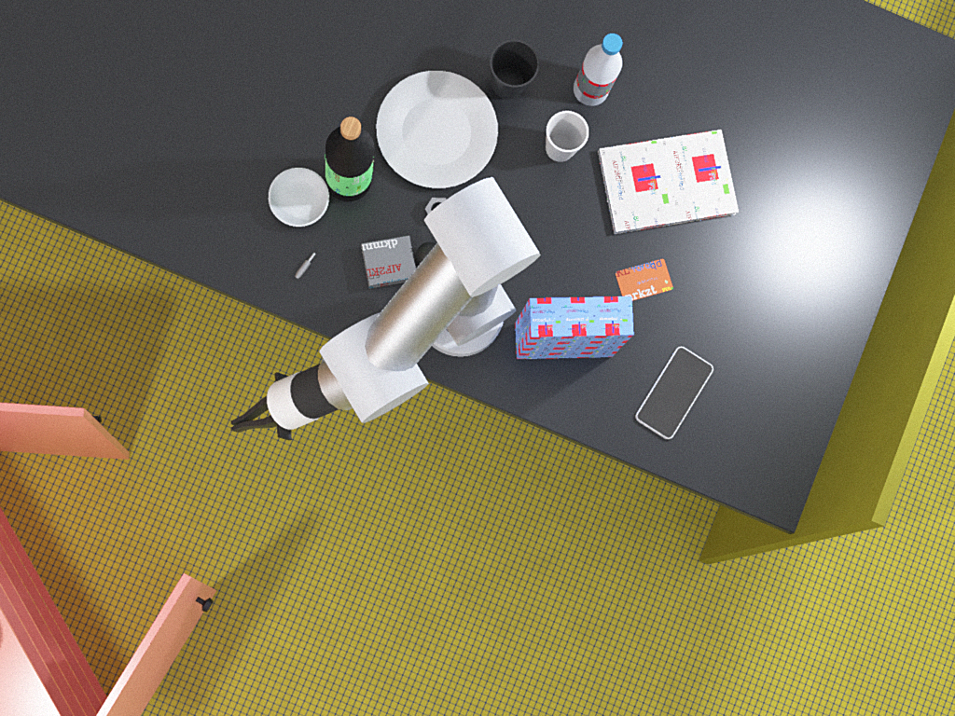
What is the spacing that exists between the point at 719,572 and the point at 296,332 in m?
0.996

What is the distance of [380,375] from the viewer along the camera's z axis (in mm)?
2427

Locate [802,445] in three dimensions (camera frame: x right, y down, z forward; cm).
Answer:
(53.5, 14.4, 291.5)

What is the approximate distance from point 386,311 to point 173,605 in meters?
0.742

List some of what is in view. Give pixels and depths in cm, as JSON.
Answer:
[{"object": "bottle", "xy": [349, 161], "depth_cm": 271.3}, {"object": "cup", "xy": [565, 135], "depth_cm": 296.0}]

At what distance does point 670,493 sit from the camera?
11.925 ft

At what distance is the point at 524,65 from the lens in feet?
9.644

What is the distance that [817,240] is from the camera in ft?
9.758

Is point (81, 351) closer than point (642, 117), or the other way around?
point (642, 117)

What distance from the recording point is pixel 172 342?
3599 mm

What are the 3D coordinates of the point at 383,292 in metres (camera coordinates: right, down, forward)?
(-0.153, -0.108, 2.898)

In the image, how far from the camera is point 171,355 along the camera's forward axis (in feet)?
11.793

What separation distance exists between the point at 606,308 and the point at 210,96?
0.764 metres

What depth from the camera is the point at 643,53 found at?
9.848 ft

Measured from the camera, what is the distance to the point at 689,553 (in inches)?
142.45

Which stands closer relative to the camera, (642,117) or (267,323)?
(642,117)

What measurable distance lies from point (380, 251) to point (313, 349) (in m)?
0.776
